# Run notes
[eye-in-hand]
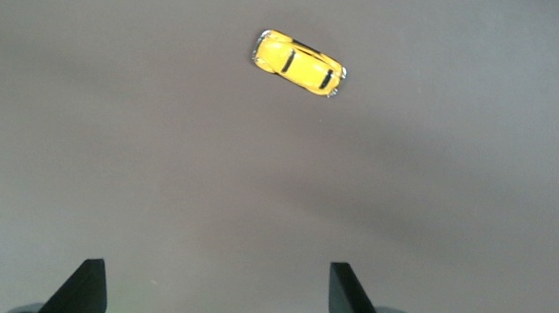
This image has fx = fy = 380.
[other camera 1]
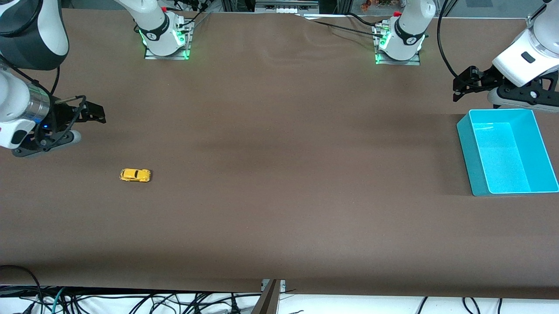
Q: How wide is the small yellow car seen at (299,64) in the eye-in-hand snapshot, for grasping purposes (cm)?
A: 4.4 cm
